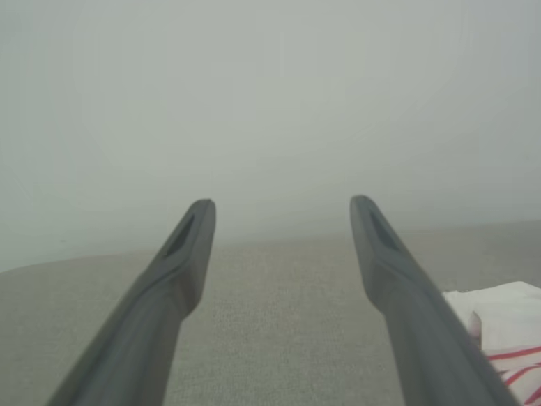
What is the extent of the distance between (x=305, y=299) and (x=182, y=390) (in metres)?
0.147

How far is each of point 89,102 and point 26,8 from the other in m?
0.154

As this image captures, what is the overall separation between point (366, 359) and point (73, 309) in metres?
0.312

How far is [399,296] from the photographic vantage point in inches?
2.84

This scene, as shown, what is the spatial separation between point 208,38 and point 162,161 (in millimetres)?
222

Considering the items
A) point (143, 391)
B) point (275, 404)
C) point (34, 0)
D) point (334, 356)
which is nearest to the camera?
point (143, 391)

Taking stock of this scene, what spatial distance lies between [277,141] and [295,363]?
0.394 metres

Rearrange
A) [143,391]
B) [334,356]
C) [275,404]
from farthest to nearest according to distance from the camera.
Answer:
[334,356]
[275,404]
[143,391]

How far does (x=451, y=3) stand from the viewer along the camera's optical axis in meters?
0.530

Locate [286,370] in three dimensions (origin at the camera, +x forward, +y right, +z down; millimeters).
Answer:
(298, 14, 143)

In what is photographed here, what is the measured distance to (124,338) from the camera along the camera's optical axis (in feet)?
0.219

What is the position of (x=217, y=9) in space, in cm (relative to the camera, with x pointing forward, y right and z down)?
(51.8, -8.3, -29.8)

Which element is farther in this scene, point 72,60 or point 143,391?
point 72,60

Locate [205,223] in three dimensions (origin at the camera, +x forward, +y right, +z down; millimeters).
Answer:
(97, -18, 6)

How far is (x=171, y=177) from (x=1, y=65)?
305mm

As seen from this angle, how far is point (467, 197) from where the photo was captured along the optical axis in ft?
2.235

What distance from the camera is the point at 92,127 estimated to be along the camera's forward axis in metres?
0.583

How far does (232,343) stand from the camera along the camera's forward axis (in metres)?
0.329

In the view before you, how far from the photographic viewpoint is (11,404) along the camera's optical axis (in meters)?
0.290

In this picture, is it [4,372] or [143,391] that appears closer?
[143,391]

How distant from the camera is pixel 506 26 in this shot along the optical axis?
21.65 inches

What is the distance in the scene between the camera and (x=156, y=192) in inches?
25.10
